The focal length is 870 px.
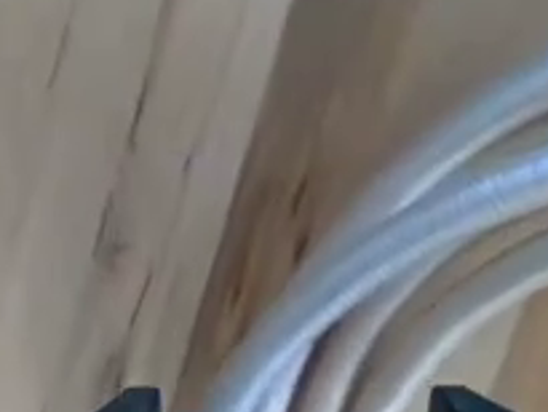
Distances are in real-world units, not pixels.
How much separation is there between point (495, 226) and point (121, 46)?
59mm

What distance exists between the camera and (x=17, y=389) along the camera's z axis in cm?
13.9

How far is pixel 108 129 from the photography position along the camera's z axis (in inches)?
5.12

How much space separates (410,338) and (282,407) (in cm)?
2.1

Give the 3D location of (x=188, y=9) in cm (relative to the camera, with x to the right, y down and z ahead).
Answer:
(-1.2, -2.8, 12.5)

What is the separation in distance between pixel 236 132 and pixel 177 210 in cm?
1.5

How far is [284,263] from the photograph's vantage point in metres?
0.127

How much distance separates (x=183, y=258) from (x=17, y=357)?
34mm

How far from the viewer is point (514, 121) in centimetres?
11.3

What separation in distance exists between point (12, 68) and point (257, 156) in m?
0.041

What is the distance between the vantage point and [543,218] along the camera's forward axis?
11.8cm

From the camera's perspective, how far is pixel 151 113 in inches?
5.05

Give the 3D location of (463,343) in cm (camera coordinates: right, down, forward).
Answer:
(2.7, 2.0, 12.4)

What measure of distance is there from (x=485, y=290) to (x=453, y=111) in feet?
0.079

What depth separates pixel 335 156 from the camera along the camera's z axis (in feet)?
0.407

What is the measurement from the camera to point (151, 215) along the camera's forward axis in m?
0.130

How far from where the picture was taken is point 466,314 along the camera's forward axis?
118 mm

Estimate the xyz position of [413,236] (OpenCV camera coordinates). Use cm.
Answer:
(1.8, 0.4, 11.3)
